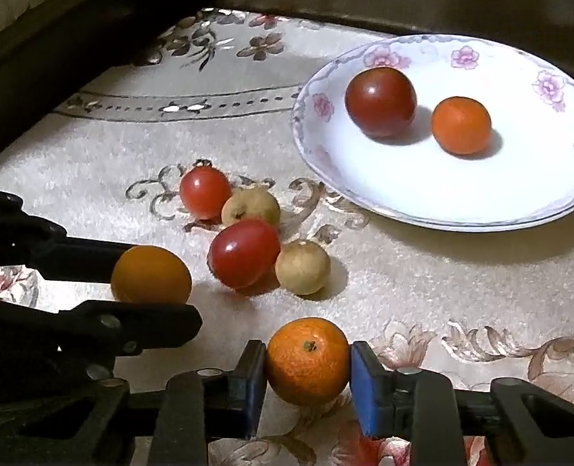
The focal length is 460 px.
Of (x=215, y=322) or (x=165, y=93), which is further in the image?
(x=165, y=93)

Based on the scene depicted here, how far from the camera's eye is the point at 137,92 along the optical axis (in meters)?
0.362

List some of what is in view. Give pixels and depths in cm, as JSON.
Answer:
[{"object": "beige floral embroidered cloth", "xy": [524, 295], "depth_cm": 19.1}]

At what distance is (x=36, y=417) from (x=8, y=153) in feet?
1.129

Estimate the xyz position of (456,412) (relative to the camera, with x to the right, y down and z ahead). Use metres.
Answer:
(0.031, 0.033, 0.075)

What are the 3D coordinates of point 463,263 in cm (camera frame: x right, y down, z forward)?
(8.5, 1.5, 20.9)

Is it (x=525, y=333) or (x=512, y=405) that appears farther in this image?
(x=525, y=333)

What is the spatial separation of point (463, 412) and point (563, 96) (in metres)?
0.242

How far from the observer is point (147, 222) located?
0.262m

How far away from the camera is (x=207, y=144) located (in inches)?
11.87

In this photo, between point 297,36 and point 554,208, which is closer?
point 554,208

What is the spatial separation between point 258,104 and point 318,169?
12.3 centimetres

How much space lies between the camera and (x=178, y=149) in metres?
0.302

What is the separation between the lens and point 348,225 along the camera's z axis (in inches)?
9.38

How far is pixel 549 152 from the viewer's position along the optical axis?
9.14 inches

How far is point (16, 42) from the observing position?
331 millimetres

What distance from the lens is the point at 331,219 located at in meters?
0.243

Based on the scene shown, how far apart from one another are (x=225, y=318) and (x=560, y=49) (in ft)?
0.963
